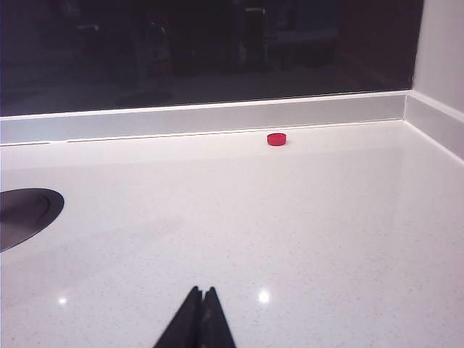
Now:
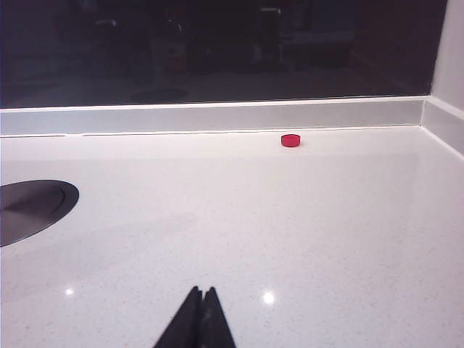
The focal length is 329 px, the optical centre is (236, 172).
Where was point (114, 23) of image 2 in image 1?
[96, 28]
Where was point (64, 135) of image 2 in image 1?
[47, 143]
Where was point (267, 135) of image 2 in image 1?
[253, 134]
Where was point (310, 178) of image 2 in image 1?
[296, 176]
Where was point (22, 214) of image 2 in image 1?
[6, 224]
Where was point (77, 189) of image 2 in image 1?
[61, 196]
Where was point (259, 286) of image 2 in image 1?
[247, 285]
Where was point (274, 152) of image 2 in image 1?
[260, 151]
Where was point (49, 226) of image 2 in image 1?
[34, 235]
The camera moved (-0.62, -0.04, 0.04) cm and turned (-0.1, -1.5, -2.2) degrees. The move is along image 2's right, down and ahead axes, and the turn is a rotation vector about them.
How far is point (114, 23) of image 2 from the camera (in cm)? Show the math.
Same point in image 1: (96, 28)
Lens distortion: small
Without the rotation = (96, 28) rotated by (0.1, 1.5, 2.2) degrees = (112, 24)
Disparity in x = 112 - 114 = -2 px, too small to triangulate
Depth ≈ 59.6 cm
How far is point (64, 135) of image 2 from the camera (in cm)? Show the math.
Same point in image 1: (47, 143)
Lens distortion: small
Without the rotation = (47, 143) rotated by (0.1, 1.5, 2.2) degrees = (59, 136)
Disparity in x = 59 - 64 = -5 px, too small to triangulate
Depth ≈ 66.8 cm
